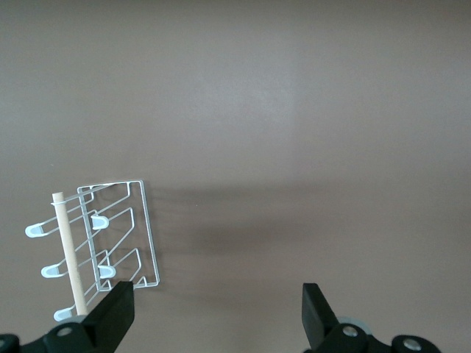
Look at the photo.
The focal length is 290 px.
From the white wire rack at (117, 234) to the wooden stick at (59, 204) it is 19.9 cm.
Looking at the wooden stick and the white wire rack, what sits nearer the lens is the wooden stick.
